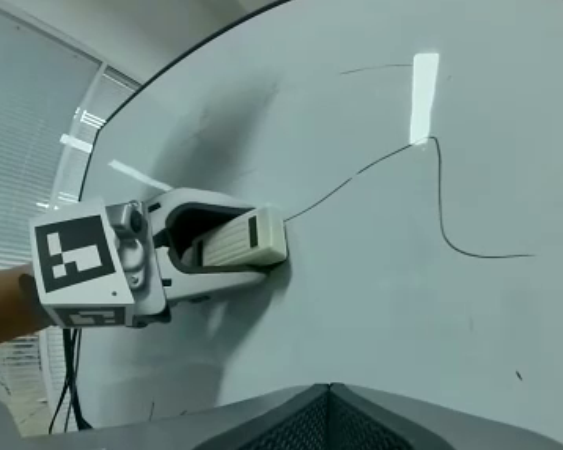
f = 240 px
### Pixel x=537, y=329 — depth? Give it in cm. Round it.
11 centimeters.

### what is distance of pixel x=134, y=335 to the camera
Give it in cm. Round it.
36 centimeters.

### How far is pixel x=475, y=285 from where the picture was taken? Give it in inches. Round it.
6 inches.

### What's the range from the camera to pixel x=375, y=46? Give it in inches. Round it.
10 inches.

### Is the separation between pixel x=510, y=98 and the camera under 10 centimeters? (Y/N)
N.

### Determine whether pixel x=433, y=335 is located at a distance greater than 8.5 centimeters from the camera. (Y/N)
Y.

